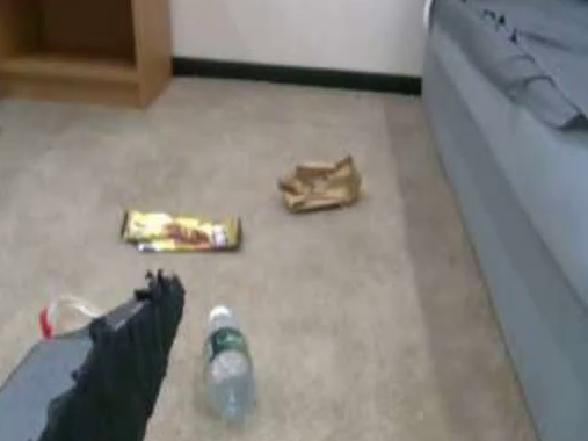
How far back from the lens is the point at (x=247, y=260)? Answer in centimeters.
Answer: 100.5 cm
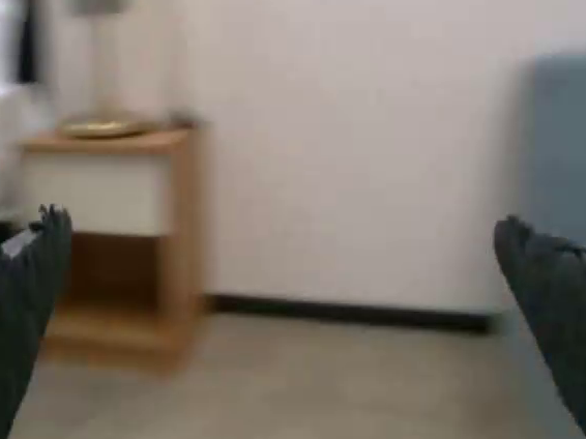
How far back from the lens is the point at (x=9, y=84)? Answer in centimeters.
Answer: 129.5 cm
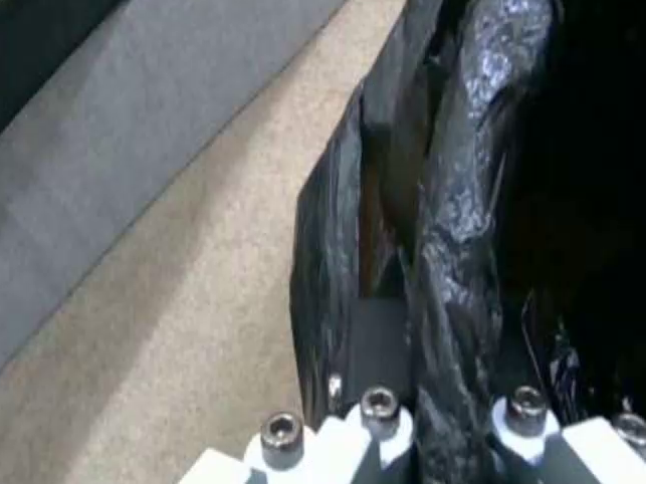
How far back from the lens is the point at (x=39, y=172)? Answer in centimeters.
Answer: 48.6 cm
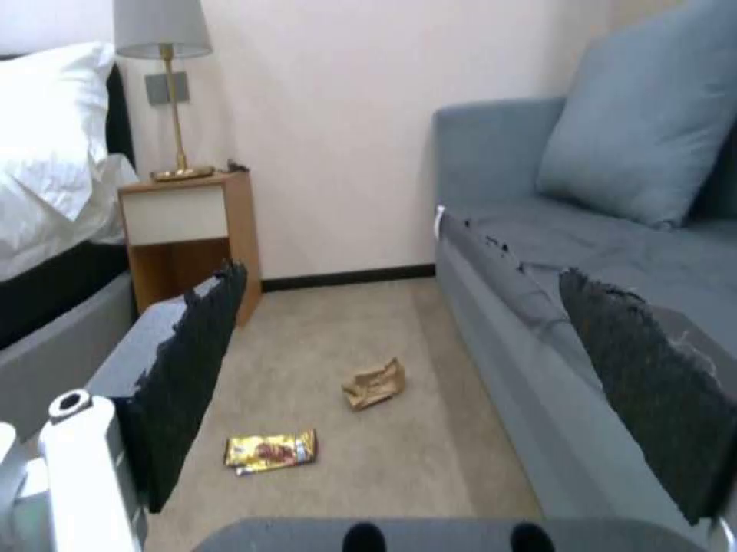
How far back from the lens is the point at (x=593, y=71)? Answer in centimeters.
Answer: 124.8 cm
